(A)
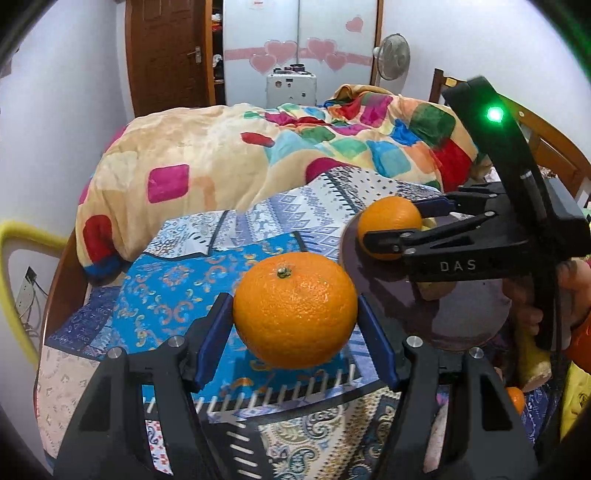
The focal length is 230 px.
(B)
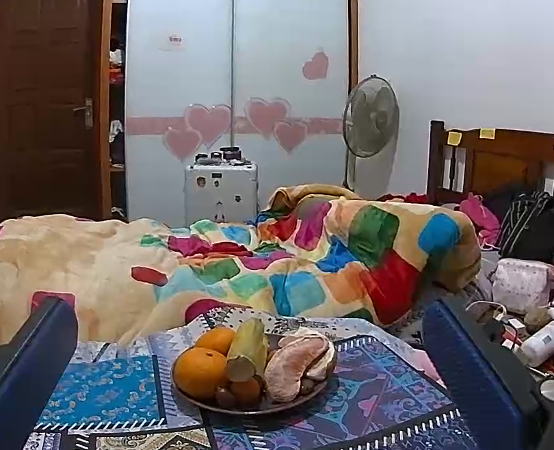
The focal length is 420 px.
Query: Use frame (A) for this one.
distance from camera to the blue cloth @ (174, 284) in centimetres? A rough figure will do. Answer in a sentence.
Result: The camera is 19 centimeters from the blue cloth @ (174, 284).
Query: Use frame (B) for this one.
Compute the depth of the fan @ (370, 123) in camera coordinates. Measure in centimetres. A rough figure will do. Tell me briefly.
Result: 208 centimeters.
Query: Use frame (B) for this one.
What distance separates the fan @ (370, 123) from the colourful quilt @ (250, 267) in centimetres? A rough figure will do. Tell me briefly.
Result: Straight line: 135 centimeters.
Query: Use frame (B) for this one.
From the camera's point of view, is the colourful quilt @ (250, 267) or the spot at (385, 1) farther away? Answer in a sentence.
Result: My answer is the spot at (385, 1).
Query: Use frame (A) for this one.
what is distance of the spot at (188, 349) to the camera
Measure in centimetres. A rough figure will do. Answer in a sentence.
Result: Its depth is about 7 centimeters.
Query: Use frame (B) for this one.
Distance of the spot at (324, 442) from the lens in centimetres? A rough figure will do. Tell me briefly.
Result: About 39 centimeters from the camera.
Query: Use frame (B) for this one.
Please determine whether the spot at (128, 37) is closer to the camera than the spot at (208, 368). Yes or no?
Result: No.
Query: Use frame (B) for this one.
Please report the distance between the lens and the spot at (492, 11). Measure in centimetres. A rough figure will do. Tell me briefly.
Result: 146 centimeters.
